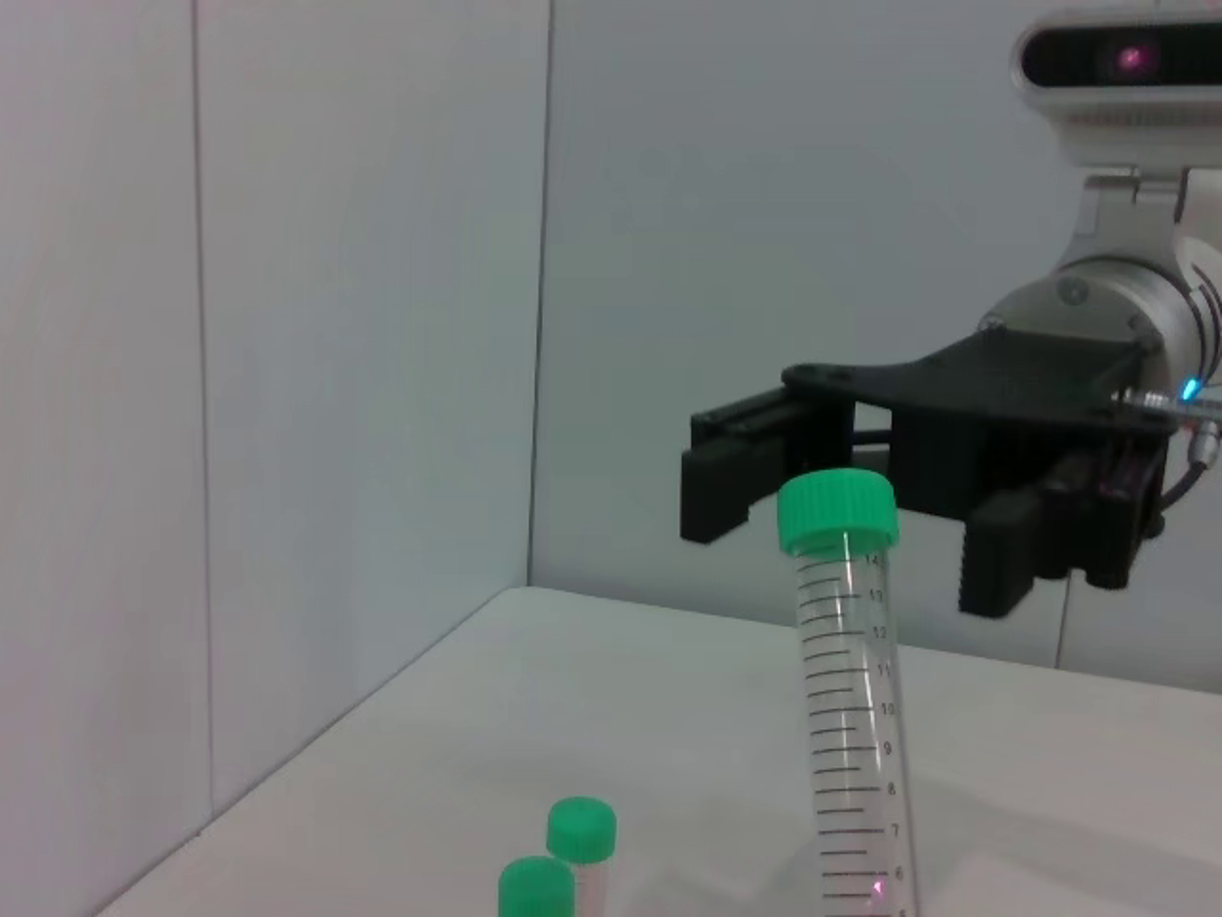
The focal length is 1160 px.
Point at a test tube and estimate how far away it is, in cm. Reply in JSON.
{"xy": [579, 820], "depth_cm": 32.0}
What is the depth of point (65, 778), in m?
0.429
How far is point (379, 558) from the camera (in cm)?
64.9
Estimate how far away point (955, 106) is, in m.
0.745
